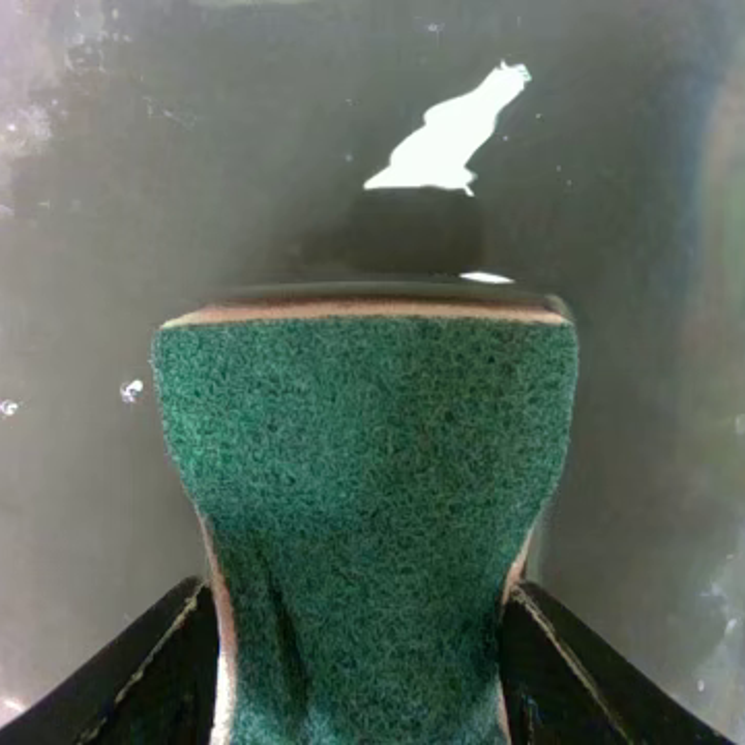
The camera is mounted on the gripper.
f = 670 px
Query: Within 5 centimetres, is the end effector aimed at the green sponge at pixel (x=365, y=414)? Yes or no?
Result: Yes
